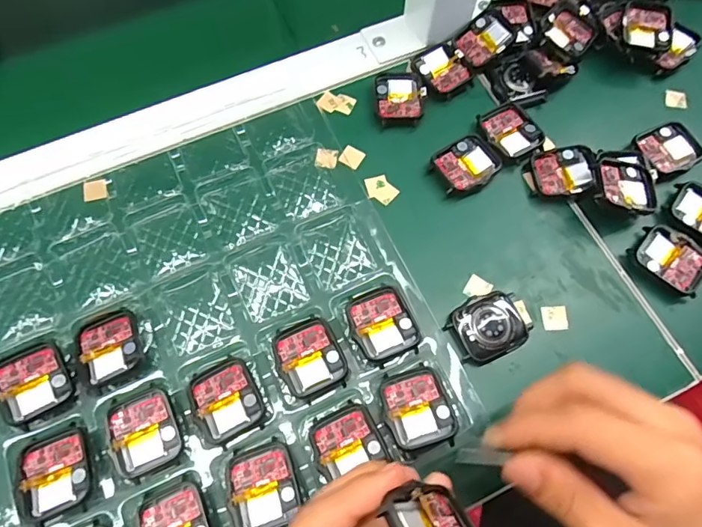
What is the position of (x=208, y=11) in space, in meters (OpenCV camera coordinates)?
(-0.228, -0.402, 0.757)

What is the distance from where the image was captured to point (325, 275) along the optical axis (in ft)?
1.03

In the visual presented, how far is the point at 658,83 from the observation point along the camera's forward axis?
0.38 m

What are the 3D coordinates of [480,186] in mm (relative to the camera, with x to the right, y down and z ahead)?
(90, -54, 330)

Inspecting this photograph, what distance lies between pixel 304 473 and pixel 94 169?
25.3cm

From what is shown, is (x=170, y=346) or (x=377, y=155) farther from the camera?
(x=377, y=155)

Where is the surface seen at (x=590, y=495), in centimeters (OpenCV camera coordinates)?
(10.5, 10.2, 20.8)

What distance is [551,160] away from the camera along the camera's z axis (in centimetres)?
33.9

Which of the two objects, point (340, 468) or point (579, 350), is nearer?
point (340, 468)

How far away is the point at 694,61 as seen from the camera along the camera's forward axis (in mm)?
369

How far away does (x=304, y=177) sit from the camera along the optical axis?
337 millimetres

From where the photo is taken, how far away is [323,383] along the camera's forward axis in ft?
0.91

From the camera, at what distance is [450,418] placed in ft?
0.88

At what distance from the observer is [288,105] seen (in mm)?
357

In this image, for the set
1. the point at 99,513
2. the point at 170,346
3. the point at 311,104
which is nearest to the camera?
the point at 99,513

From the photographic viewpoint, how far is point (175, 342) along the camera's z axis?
298mm

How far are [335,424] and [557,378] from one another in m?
0.12

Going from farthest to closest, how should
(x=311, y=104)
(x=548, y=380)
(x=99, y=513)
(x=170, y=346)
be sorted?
(x=311, y=104) → (x=170, y=346) → (x=99, y=513) → (x=548, y=380)

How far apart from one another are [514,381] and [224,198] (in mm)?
226

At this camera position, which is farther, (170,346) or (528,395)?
(170,346)

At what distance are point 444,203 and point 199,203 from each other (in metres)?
0.17

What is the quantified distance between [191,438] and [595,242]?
28.8cm
